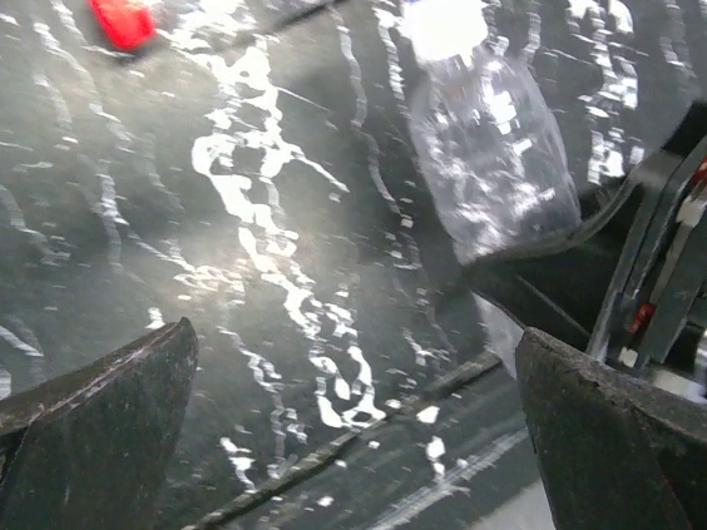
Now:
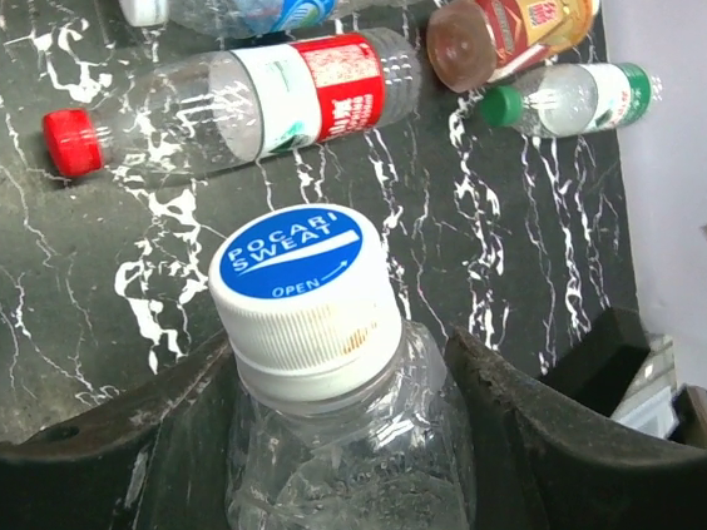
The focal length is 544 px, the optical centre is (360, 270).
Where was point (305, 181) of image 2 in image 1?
[386, 20]
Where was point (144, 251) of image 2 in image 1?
[217, 123]
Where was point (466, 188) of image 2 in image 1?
[586, 3]
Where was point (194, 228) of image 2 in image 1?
[267, 92]
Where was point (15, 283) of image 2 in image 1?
[100, 172]
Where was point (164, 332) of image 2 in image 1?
[255, 208]
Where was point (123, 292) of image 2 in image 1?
[208, 171]
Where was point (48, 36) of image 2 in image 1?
out of view
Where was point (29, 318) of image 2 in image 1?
[122, 207]
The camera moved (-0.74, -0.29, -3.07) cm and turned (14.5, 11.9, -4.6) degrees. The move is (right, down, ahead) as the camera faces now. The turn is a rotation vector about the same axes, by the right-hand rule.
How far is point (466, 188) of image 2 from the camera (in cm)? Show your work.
Match in image 1: (586, 3)
Lens distortion: small
With the camera's turn undone = (586, 3) rotated by (-14.5, -11.9, 4.6) degrees = (462, 180)
Disparity in y = 180 − 188 = -8 px, too small to triangulate
Estimated depth ≈ 46.9 cm
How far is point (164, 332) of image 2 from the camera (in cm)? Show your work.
Match in image 1: (255, 208)
Lens distortion: small
With the camera's turn undone = (255, 208) rotated by (-14.5, -11.9, 4.6) degrees = (130, 334)
Disparity in x = 130 − 164 = -34 px
Pixels from centre = 130 − 360 = -230 px
Depth = (focal length × move right − pixels from centre × move ahead) / disparity = (544 × (-0.74) − (-230) × (-3.07)) / (-34) = (-402.56 − 706.1) / (-34) = -1108.66 / (-34) = 32.6 cm
